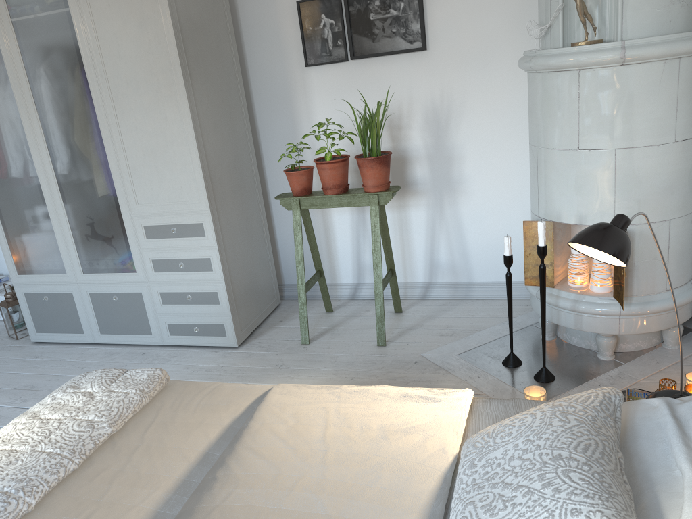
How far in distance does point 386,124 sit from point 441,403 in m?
2.17

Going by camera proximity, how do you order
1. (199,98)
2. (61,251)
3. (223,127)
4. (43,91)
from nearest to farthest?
(199,98), (223,127), (61,251), (43,91)

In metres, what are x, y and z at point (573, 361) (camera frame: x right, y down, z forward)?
(1.03, 0.41, 2.70)

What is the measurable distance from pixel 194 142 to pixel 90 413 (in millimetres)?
1655

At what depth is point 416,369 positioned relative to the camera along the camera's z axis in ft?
9.27

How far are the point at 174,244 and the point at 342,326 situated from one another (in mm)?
1024

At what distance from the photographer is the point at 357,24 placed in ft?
10.5

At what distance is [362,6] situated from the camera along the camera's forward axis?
3164mm

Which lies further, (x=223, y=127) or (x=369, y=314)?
(x=369, y=314)

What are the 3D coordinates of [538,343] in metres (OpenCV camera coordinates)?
(0.93, 0.35, 2.90)

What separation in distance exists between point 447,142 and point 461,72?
369mm

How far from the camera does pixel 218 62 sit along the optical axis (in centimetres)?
314

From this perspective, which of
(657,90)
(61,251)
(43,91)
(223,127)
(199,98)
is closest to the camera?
(657,90)

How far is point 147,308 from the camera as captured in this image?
3.36 meters

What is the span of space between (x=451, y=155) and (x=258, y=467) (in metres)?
2.42

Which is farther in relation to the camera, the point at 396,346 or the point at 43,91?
the point at 43,91

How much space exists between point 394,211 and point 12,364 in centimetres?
239

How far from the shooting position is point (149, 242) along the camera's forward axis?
320 cm

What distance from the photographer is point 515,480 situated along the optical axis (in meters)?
1.01

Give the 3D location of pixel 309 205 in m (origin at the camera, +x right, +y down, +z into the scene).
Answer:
(-0.19, -0.34, 3.12)

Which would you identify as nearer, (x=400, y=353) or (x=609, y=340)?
(x=609, y=340)

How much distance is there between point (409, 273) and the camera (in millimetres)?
3638

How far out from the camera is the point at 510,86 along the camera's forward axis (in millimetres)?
3110
